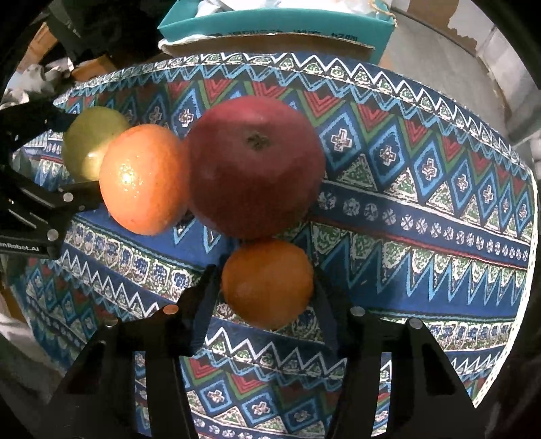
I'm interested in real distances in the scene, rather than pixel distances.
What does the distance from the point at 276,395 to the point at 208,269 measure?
11.1cm

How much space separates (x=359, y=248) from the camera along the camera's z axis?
120mm

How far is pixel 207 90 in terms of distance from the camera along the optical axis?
12.3cm

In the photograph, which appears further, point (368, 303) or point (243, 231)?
point (368, 303)

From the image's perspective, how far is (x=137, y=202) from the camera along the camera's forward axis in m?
0.086

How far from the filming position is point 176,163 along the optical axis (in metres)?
0.092

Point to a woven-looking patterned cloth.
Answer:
(423, 189)

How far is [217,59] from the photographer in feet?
0.387

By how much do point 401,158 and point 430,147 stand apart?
30 millimetres

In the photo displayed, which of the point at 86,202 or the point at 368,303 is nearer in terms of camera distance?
the point at 86,202

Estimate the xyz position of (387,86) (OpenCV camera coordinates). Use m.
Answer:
(0.088, -0.092, 0.104)

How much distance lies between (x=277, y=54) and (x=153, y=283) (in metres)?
0.190

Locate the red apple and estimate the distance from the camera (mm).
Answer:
(254, 165), 72 mm

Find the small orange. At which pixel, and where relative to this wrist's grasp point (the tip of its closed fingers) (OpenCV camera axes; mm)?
[267, 282], offset (1, -9, -43)

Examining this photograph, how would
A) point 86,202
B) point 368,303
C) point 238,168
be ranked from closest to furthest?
point 238,168, point 86,202, point 368,303

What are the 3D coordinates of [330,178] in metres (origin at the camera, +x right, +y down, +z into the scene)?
(0.043, -0.025, 0.125)

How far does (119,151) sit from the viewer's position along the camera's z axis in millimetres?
84

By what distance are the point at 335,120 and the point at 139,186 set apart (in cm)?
12.0

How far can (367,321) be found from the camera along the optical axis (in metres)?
0.066

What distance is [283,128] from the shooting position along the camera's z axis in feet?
0.243
